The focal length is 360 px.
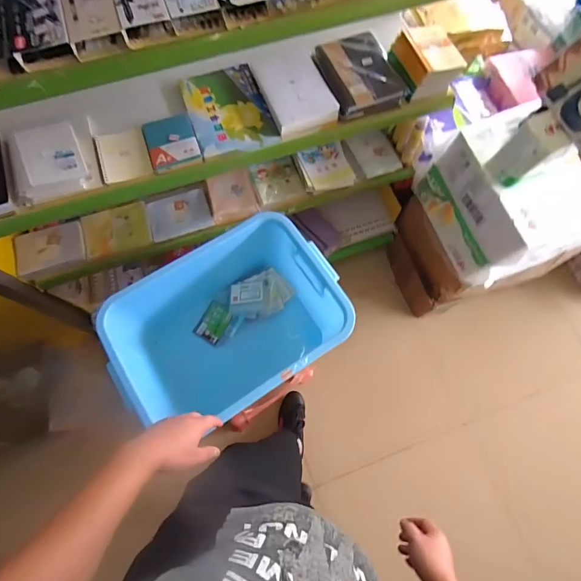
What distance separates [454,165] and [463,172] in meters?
0.047

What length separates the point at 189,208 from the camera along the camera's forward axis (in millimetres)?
1112

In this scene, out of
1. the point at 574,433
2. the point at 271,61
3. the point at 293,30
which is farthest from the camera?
the point at 574,433

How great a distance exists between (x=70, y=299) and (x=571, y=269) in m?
1.975

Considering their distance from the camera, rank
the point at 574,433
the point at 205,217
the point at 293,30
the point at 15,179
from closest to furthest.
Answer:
the point at 293,30 < the point at 15,179 < the point at 205,217 < the point at 574,433

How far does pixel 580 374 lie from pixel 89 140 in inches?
79.04

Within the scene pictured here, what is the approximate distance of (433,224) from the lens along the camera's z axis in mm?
1136

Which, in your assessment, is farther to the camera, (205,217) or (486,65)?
(486,65)

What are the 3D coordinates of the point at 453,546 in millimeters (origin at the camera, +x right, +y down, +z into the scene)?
(622, 979, 1383)

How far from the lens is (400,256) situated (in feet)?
4.959

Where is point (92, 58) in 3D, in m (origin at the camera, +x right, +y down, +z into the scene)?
(-0.308, -0.361, 0.555)

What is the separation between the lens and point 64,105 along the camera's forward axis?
0.848m

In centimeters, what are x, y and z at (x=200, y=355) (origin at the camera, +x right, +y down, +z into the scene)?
(-26.0, 18.5, 102.7)

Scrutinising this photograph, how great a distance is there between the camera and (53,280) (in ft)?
3.583

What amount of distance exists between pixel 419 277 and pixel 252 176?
2.490 feet

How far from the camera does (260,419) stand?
4.505 feet

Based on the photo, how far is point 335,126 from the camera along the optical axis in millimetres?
871

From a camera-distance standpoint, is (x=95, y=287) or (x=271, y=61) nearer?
(x=271, y=61)

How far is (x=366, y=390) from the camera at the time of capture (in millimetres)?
1650

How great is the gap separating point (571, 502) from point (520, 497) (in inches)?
6.95

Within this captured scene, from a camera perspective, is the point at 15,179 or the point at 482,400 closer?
the point at 15,179

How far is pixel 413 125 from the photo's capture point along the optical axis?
1.041 m

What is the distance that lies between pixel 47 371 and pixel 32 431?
19.2cm
